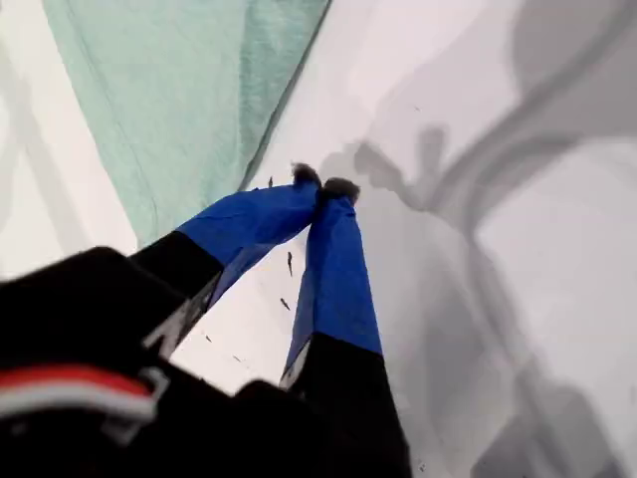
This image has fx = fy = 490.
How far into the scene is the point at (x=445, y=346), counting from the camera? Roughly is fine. 0.18 metres
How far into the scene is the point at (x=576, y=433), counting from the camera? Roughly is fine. 0.16 metres
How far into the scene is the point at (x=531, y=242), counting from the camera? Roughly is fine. 0.16 metres
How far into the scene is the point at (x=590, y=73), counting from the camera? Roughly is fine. 0.14 metres
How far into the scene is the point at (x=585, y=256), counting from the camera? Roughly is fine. 0.15 metres
